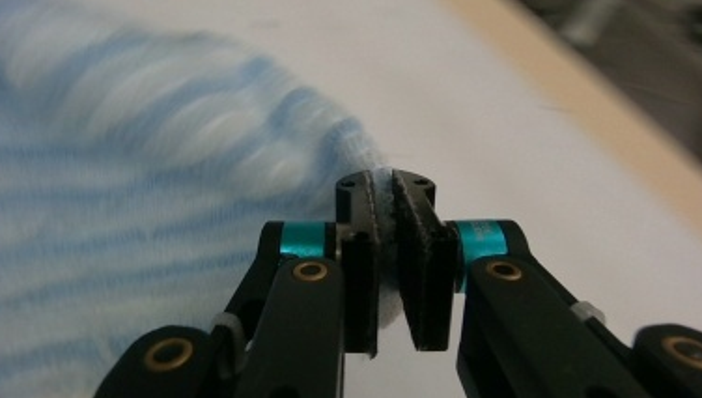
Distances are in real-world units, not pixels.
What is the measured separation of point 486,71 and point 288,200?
0.135m

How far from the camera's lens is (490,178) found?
0.567 feet

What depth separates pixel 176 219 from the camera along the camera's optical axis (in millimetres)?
106

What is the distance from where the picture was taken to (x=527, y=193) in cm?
17.6

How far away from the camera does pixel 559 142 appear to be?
19.4cm

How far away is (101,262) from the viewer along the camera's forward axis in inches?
3.94

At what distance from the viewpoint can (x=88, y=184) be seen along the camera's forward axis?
10.5 cm

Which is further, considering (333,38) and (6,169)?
(333,38)

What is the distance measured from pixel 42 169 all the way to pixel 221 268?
64mm

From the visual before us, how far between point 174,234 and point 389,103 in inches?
4.20

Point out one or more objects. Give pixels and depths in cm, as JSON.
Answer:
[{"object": "light blue striped cloth", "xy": [131, 212], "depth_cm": 10.4}]

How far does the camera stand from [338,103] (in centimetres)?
16.7

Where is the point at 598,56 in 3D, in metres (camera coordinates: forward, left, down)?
(1.264, -0.765, -0.440)

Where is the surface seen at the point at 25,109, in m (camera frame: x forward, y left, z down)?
(0.113, 0.095, -0.026)

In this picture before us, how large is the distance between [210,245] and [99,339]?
0.128 feet

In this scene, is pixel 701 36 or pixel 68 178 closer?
pixel 68 178

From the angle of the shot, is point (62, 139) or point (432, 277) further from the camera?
point (62, 139)

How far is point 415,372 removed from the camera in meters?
0.131
